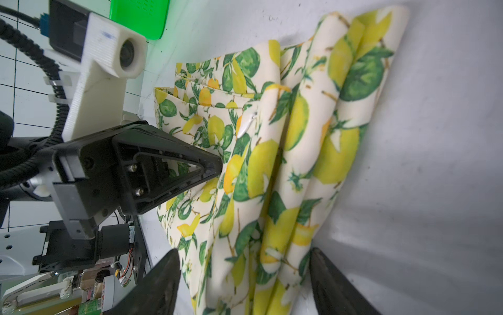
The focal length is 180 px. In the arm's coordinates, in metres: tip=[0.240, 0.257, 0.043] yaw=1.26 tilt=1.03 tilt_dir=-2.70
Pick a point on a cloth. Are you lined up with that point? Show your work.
Cloth: pixel (275, 107)
Where the gripper would land, going straight down: (242, 256)
Gap right in the image ≈ 0.035 m
Gap up in the image ≈ 0.065 m
Image right, in the arm's axes = (cos(yaw), sin(yaw)) = (cos(1.26), sin(1.26)) = (0.306, 0.952)
Image up, in the arm's axes = (-sin(yaw), cos(yaw)) = (-0.952, 0.306)
Move = gap right × image right + gap up × image up = 0.035 × (0.306, 0.952) + 0.065 × (-0.952, 0.306) = (-0.051, 0.053) m
Target = tip + move = (0.240, 0.257) + (-0.051, 0.053) = (0.189, 0.310) m
Length of the move = √((-0.051)² + 0.053²) = 0.074 m
Lined up (within 0.02 m)? 0.074 ≥ 0.02, so no
